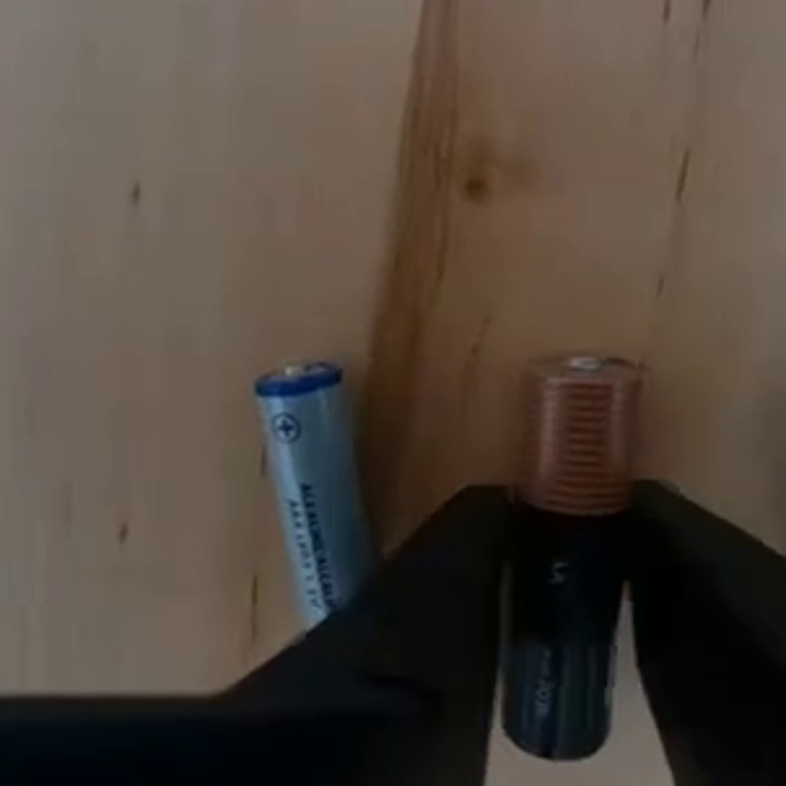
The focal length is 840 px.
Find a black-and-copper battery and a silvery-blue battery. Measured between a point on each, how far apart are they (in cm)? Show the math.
Black-and-copper battery: pixel (579, 387), depth ≈ 8.8 cm
Silvery-blue battery: pixel (302, 390), depth ≈ 9.3 cm
Offset in the image plane ≈ 3.0 cm
Depth offset = 9.3 - 8.8 = 0.5 cm
Straight-line distance = √(offset in the image plane² + depth offset²) = √(3.0² + 0.5²) = 3.0 cm
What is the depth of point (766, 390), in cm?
10.4
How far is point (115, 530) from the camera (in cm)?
10.2
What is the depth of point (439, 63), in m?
0.09
